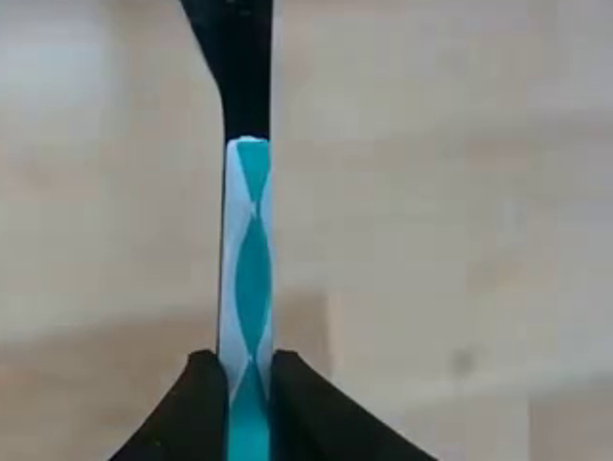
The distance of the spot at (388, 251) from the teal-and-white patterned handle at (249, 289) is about 11.7 cm.
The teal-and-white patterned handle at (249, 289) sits 10.7 cm from the camera.
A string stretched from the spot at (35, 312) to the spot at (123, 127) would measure 6.5 cm.
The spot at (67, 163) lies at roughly 18.1 cm from the camera.
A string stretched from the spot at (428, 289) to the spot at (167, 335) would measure 9.2 cm.
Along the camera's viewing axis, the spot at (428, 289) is 22.4 cm out.
